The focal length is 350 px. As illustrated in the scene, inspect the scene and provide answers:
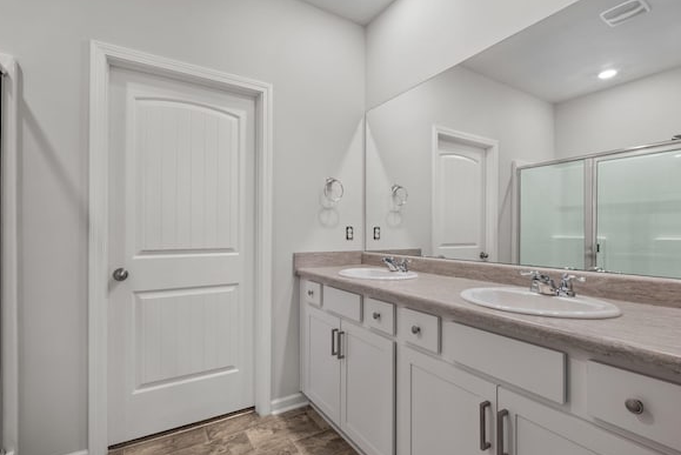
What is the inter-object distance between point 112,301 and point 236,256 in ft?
2.13

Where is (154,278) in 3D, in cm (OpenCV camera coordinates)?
(-98, 27, 187)

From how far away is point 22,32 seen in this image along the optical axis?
1505mm

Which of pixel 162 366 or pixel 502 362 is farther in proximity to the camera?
pixel 162 366

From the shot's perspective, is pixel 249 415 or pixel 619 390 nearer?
pixel 619 390

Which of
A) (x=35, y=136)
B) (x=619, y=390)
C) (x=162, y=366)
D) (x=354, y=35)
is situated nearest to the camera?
(x=619, y=390)

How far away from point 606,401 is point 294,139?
6.33ft

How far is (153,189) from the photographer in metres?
1.85

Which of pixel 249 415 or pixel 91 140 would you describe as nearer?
pixel 91 140

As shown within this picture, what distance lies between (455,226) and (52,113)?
2.02 metres

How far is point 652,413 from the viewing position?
72cm

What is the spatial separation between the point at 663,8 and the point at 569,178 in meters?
0.61

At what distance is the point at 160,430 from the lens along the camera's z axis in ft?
6.21

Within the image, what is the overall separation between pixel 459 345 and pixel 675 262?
75 centimetres

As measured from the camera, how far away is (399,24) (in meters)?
2.21

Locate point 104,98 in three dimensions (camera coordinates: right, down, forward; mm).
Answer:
(-1123, -617, 1656)

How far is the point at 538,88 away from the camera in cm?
153

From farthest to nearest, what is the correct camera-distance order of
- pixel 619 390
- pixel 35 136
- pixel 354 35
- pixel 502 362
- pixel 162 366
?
pixel 354 35
pixel 162 366
pixel 35 136
pixel 502 362
pixel 619 390

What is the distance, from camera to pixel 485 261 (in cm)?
172

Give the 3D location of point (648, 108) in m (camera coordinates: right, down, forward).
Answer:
(1.07, -0.41, 1.19)

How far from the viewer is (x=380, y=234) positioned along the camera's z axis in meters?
2.39

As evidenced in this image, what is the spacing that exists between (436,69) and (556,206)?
1.02 metres

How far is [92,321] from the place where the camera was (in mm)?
1640
